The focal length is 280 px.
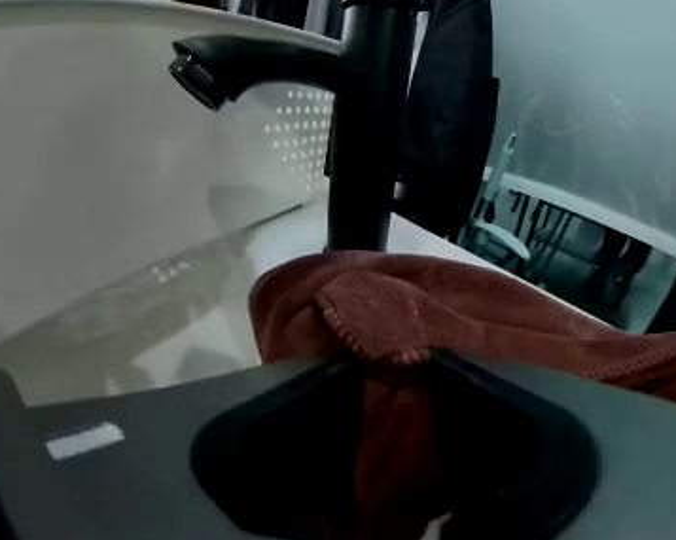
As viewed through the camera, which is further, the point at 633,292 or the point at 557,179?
the point at 633,292

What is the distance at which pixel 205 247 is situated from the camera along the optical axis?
0.20m

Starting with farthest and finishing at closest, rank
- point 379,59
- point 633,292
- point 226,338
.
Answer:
point 633,292 → point 226,338 → point 379,59

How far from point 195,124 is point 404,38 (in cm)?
12.2

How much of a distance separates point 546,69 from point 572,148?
267mm

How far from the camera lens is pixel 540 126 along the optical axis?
66.3 cm

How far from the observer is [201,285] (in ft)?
0.63

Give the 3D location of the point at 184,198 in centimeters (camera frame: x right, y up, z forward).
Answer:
(-9.3, 3.9, 16.5)

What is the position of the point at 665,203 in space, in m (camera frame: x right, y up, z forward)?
(0.849, 0.123, 0.443)

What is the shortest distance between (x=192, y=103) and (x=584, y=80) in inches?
37.38

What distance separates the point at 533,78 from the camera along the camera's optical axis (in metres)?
0.62

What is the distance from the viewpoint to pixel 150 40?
0.10 meters

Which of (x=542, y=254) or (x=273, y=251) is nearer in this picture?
(x=273, y=251)

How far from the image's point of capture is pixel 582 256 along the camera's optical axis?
1.34m

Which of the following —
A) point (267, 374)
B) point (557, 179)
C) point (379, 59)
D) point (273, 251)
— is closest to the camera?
point (267, 374)

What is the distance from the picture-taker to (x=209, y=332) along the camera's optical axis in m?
0.17

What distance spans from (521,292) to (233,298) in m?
0.17

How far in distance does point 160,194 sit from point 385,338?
14.1 centimetres

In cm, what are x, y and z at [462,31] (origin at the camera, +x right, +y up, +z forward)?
(17.6, 35.2, 30.4)

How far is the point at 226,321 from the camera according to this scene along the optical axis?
6.95 inches

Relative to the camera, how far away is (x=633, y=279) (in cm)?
110.0

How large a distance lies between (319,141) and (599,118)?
836mm

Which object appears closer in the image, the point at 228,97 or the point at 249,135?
the point at 228,97
